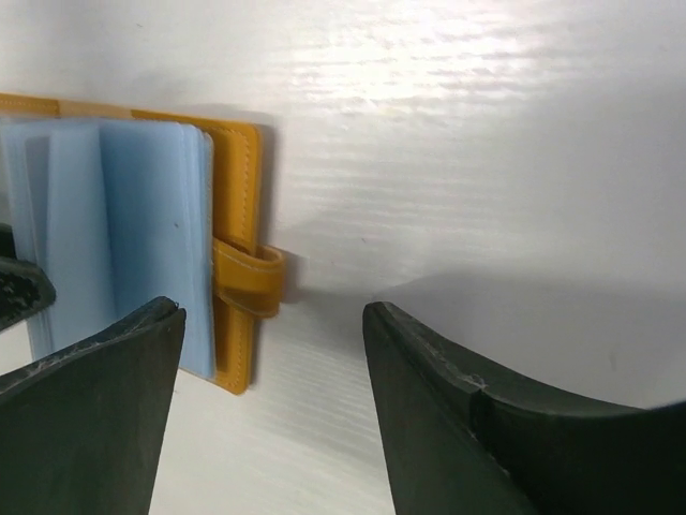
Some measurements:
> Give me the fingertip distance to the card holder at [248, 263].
2.1 centimetres.
